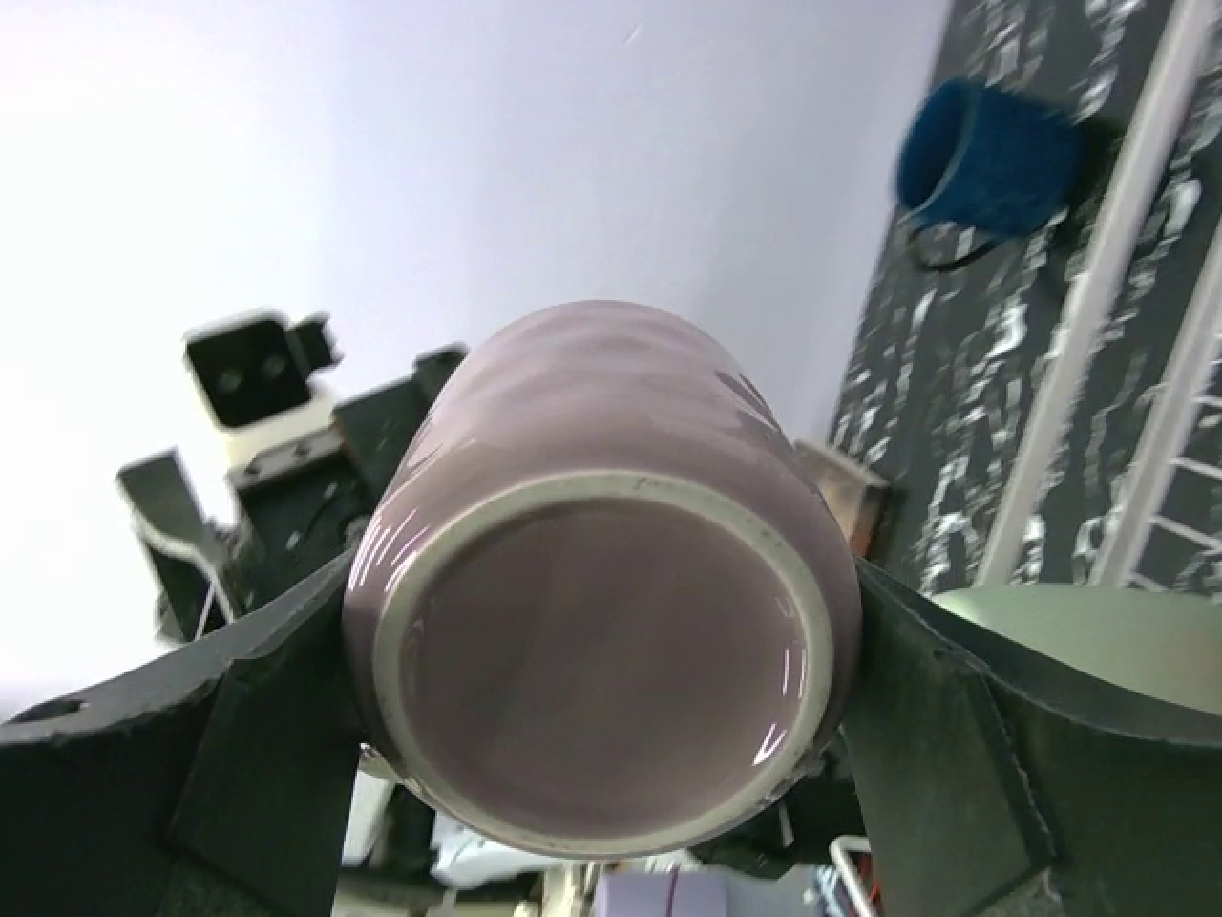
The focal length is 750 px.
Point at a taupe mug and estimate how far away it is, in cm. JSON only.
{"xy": [604, 606], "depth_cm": 11.0}
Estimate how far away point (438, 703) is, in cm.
11.5
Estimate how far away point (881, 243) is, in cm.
74.5
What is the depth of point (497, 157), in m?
0.699
